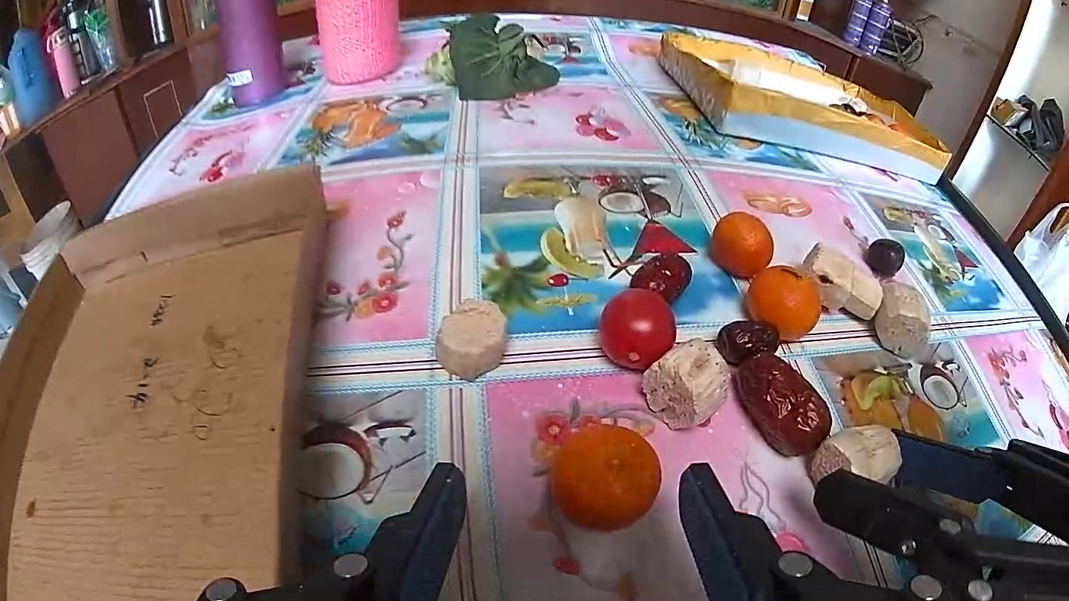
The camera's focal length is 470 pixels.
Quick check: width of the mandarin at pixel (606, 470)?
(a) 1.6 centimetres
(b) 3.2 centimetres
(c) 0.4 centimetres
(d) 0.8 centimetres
b

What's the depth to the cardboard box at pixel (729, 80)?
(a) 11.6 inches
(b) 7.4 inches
a

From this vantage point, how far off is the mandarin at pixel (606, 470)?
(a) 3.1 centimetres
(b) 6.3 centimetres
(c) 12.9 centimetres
c

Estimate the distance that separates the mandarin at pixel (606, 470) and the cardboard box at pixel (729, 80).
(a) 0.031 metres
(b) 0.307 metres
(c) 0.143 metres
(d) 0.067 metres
b

